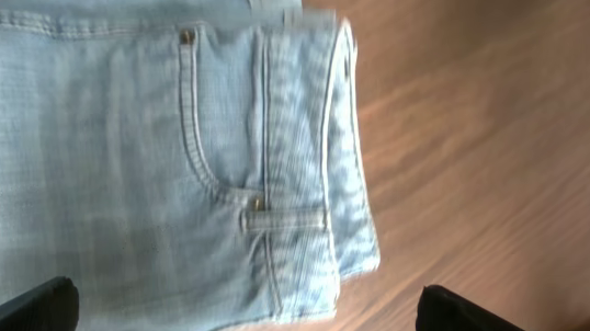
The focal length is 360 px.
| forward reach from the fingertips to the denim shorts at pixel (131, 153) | 15.4 centimetres |
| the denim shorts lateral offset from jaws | left by 8.1 centimetres |
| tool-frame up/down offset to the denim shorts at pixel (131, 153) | down by 2.4 centimetres |
